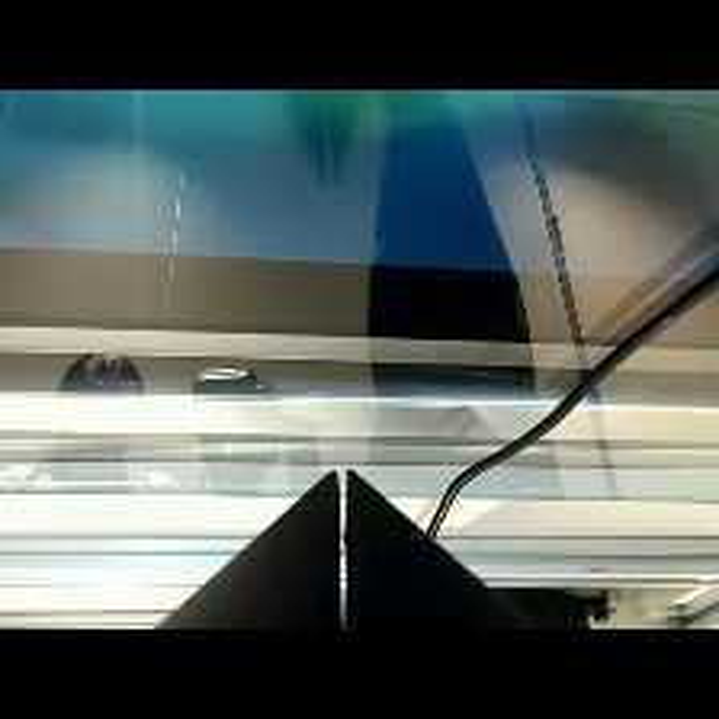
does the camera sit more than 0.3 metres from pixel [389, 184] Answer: yep
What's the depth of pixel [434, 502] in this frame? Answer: about 0.436 metres
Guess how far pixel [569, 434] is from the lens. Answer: about 0.437 metres
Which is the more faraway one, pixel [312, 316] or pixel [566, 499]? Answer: pixel [566, 499]
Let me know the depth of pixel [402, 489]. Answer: about 0.433 metres
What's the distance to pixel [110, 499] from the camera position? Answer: about 0.420 metres
